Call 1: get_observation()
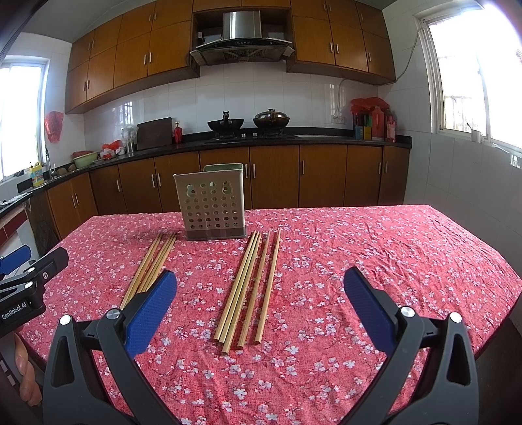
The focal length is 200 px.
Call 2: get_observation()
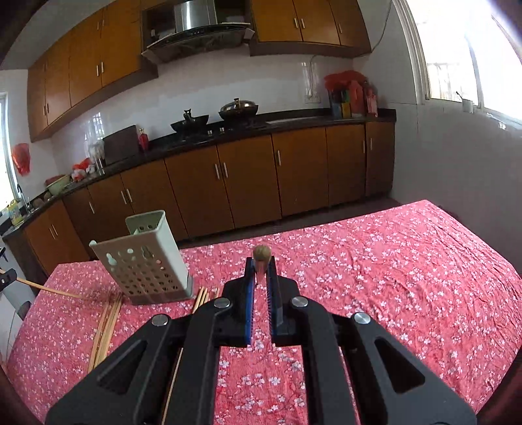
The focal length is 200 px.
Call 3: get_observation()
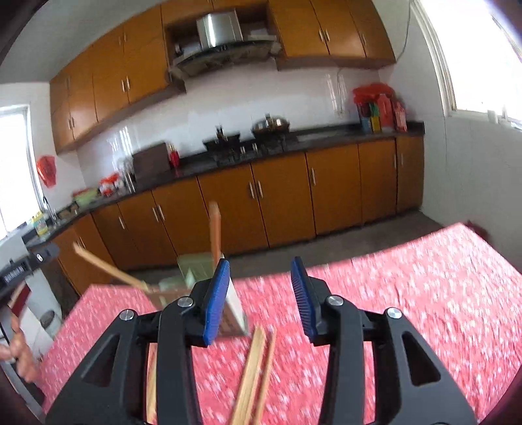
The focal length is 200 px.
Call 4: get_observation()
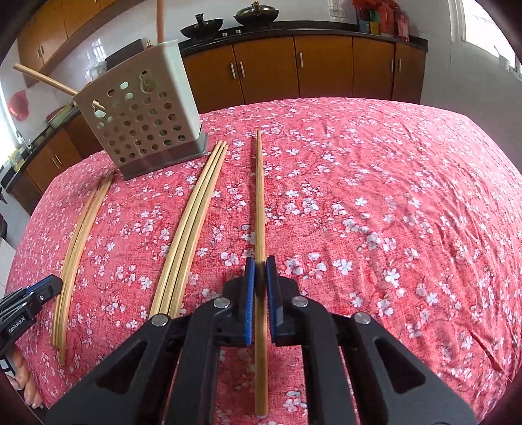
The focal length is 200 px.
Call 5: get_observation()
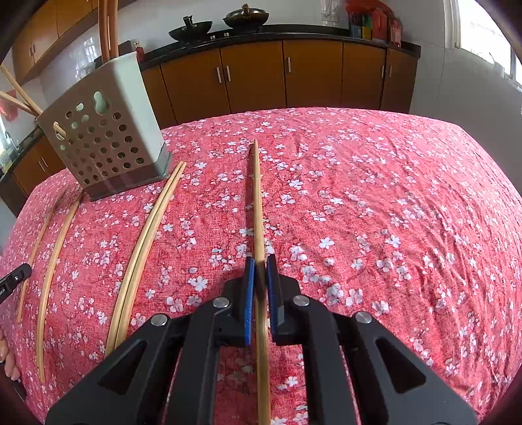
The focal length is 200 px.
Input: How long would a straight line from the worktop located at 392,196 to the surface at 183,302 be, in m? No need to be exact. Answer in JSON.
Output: {"answer_m": 0.2}
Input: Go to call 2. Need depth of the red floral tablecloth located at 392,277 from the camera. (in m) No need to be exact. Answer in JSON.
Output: {"answer_m": 0.3}
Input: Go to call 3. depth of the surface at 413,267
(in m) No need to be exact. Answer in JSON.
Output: {"answer_m": 0.3}
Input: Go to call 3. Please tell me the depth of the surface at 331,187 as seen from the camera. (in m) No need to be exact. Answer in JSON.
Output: {"answer_m": 1.4}
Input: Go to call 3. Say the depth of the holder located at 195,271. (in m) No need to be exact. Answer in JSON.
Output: {"answer_m": 0.3}
